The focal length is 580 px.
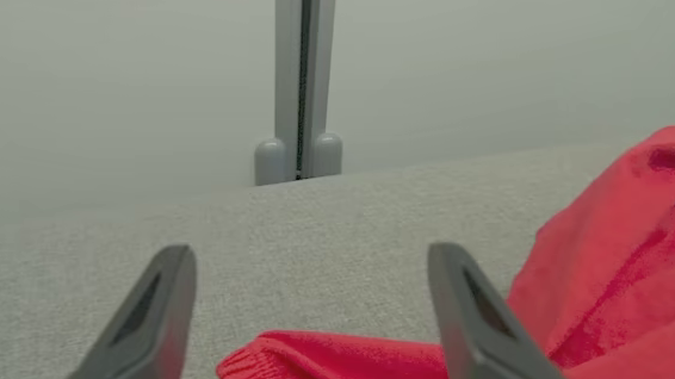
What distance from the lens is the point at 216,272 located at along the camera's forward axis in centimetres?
31.1

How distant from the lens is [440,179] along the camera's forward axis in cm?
42.8

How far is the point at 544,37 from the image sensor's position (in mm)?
790

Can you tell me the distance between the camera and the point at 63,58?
59.6cm

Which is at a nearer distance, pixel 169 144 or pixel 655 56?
pixel 169 144

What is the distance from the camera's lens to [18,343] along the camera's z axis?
258mm

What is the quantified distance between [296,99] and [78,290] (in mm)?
458

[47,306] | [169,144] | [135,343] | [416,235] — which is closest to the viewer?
[135,343]

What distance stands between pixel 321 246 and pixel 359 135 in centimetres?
44.8

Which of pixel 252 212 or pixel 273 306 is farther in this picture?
pixel 252 212

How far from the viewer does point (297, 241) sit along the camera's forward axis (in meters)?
0.341

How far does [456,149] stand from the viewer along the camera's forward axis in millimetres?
835

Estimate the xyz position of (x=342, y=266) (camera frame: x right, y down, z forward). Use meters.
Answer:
(0.003, 0.042, 0.318)

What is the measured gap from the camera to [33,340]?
0.261 meters

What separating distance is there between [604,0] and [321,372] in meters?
0.760

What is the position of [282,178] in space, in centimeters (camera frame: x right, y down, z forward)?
(-7.0, -1.4, 75.2)

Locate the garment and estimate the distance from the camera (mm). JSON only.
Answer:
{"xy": [636, 361], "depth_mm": 174}

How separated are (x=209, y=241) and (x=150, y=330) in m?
0.261
